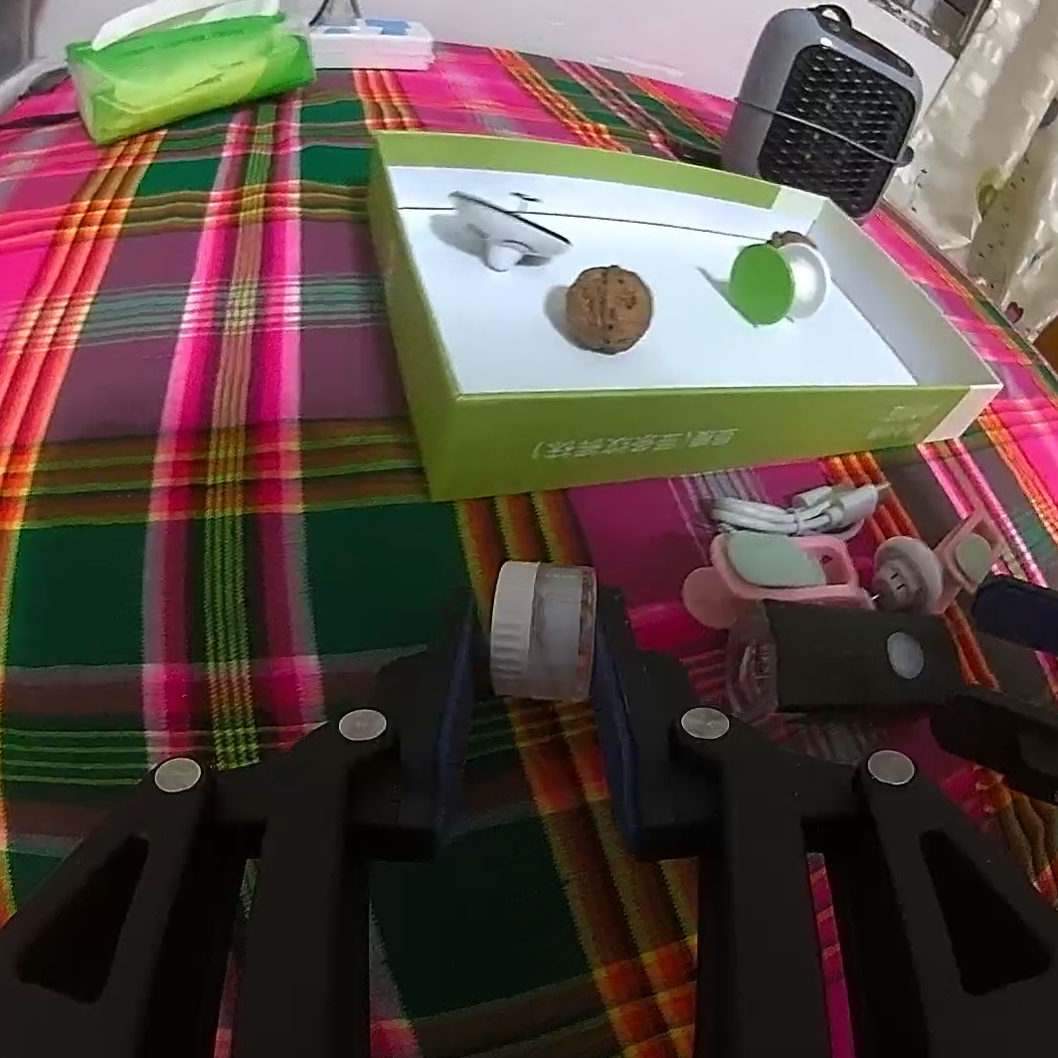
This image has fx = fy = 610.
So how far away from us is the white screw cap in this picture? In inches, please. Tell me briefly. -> 4.2 inches.
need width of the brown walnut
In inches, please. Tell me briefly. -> The brown walnut: about 1.1 inches.
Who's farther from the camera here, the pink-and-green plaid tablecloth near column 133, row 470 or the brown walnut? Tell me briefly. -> The brown walnut lies farther out.
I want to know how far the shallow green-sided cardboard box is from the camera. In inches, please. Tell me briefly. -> Close to 5.8 inches.
